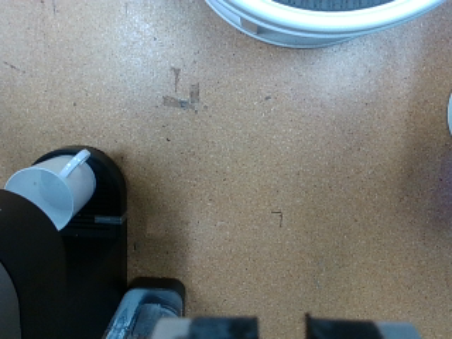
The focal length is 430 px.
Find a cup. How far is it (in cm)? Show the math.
Pixel: (60, 184)
Endpoints: (39, 163), (84, 204)
Span in the image = √((84 - 39)² + (204 - 163)²) = 61 px
Real span ≈ 6.5 cm
Depth = focal length · real span / span in the image = 430 · 6.5 / 61 = 45.8 cm
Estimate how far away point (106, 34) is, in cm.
51.3
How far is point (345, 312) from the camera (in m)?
0.586
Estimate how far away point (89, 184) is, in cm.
50.3
